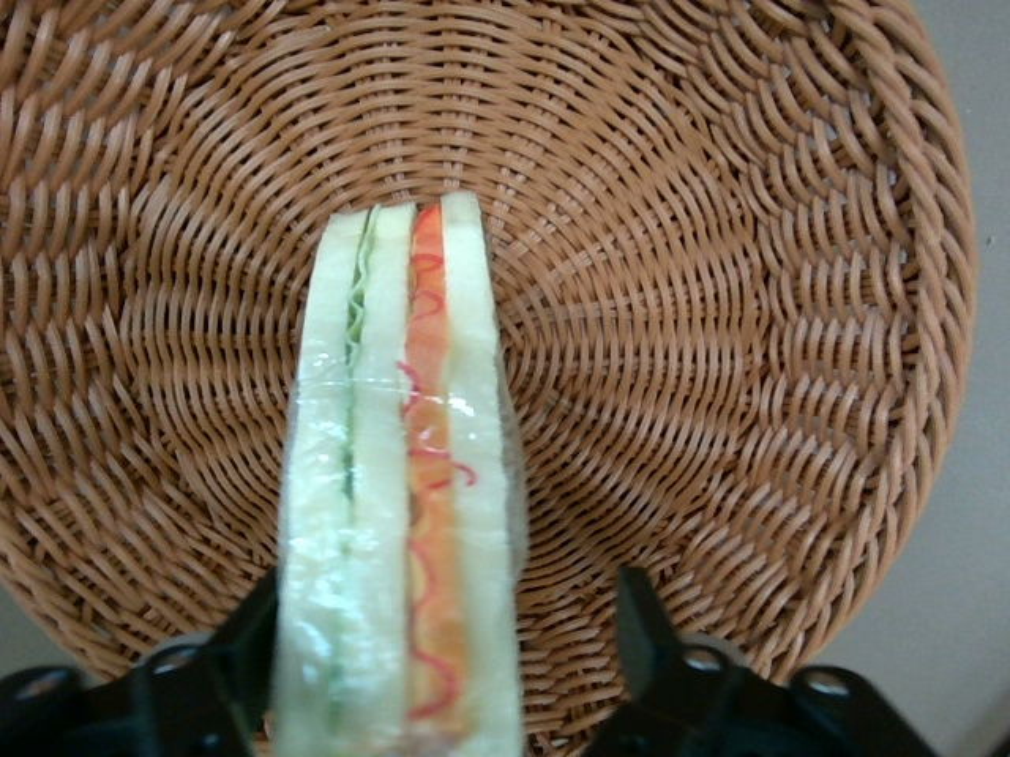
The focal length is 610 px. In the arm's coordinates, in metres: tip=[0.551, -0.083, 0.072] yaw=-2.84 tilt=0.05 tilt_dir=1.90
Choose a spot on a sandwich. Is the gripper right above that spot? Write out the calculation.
Sandwich: at (403, 475)
Spot straight below the gripper: (463, 582)
Error right in the picture: about -0.010 m
Error up in the picture: about 0.039 m
Picture right, in the arm's axes = (cos(yaw), sin(yaw)) = (cos(-2.84), sin(-2.84)) = (-0.955, -0.297)
Picture up, in the arm's axes = (-sin(yaw), cos(yaw)) = (0.297, -0.955)
Move = error right * picture right + error up * picture up = -0.010 * (-0.955, -0.297) + 0.039 * (0.297, -0.955) = (0.021, -0.034) m
Goal = tip + move = (0.551, -0.083) + (0.021, -0.034) = (0.572, -0.117) m
Length of the move = sqrt(0.021^2 + (-0.034)^2) = 0.040 m
Lined up (within 0.02 m)? 0.040 >= 0.02, so no
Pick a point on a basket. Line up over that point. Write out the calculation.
Basket: at (758, 316)
Spot straight below the gripper: (463, 582)
Error right in the picture: about 0.098 m
Error up in the picture: about 0.065 m
Picture right, in the arm's axes = (cos(yaw), sin(yaw)) = (cos(-2.84), sin(-2.84)) = (-0.955, -0.297)
Picture up, in the arm's axes = (-sin(yaw), cos(yaw)) = (0.297, -0.955)
Move = error right * picture right + error up * picture up = 0.098 * (-0.955, -0.297) + 0.065 * (0.297, -0.955) = (-0.074, -0.091) m
Goal = tip + move = (0.551, -0.083) + (-0.074, -0.091) = (0.477, -0.174) m
Length of the move = sqrt((-0.074)^2 + (-0.091)^2) = 0.117 m
Lined up to begin with (within 0.02 m)? 0.117 >= 0.02, so no
